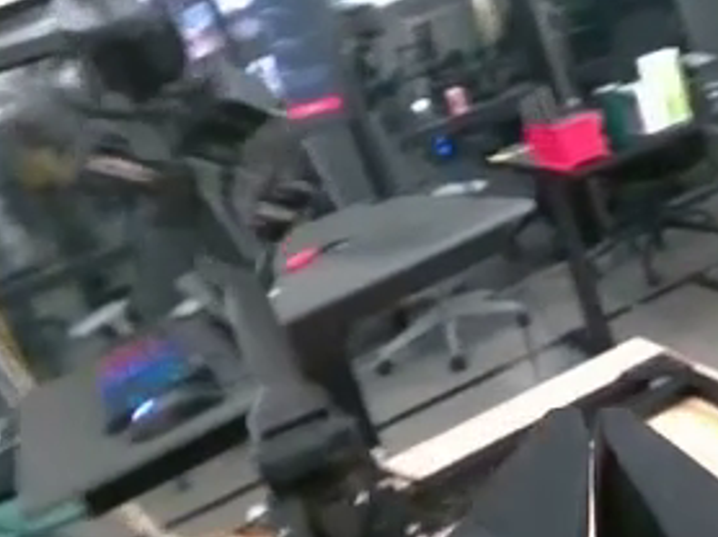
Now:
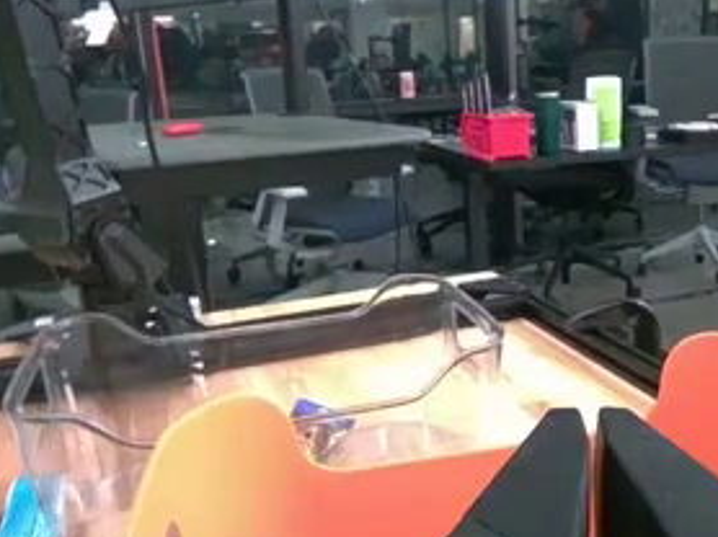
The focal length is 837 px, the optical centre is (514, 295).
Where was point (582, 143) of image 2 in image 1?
[651, 124]
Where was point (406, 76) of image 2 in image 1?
[454, 92]
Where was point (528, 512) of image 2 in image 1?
on the gripper
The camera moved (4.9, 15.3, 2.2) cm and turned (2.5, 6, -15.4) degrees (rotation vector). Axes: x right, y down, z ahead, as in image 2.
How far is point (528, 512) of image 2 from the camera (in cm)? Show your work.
Match in image 1: it moves with the camera, so can't triangulate
Estimated depth ≈ 7.3 cm
